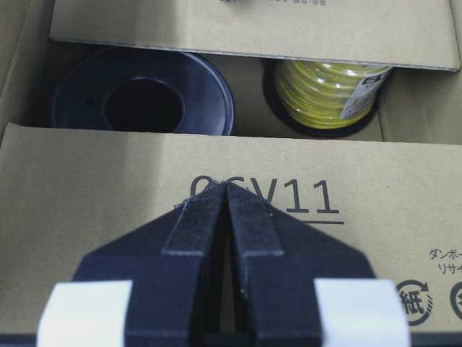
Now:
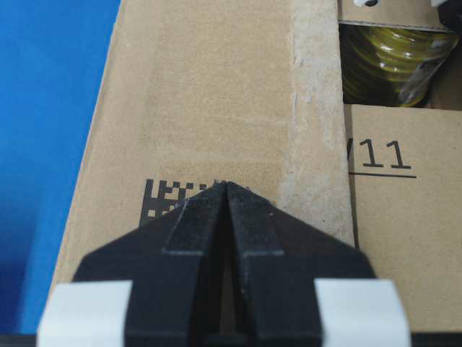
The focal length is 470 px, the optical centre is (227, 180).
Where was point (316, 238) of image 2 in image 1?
on the gripper
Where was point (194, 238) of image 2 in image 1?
on the gripper
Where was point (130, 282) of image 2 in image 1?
on the gripper
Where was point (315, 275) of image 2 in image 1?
on the gripper
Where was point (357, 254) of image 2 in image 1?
on the gripper
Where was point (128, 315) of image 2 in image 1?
on the gripper
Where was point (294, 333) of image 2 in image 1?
on the gripper
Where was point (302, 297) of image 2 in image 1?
on the gripper
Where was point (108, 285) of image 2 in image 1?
on the gripper
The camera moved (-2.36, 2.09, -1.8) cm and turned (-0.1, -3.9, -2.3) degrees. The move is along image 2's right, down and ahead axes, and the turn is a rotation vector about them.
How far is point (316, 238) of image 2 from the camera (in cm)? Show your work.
Same point in image 1: it moves with the camera, so can't triangulate
Estimated depth ≈ 10.4 cm
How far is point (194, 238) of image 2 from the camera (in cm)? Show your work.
Same point in image 1: it moves with the camera, so can't triangulate
Estimated depth ≈ 10.1 cm
